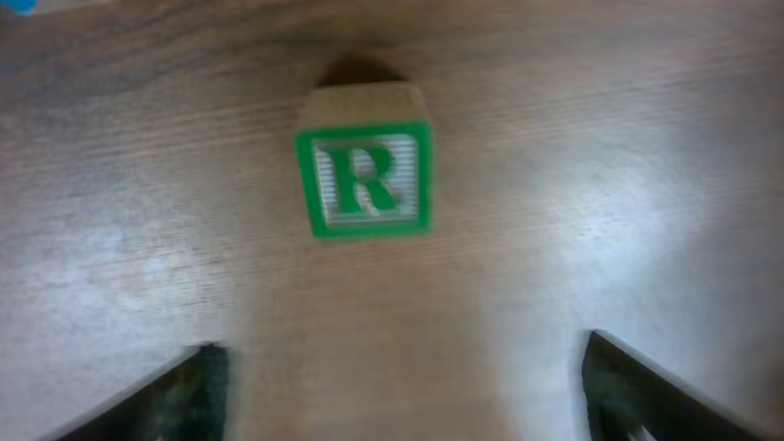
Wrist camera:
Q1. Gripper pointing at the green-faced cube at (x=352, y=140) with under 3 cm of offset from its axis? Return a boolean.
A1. false

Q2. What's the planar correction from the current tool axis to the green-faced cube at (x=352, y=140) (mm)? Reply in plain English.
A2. Aligning the claw with the green-faced cube at (x=352, y=140) in the gripper's own frame takes 8 mm left and 50 mm up.

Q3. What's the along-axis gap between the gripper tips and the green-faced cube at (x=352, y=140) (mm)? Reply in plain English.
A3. For the fingertips to be even with the green-faced cube at (x=352, y=140), the arm must advance 14 mm.

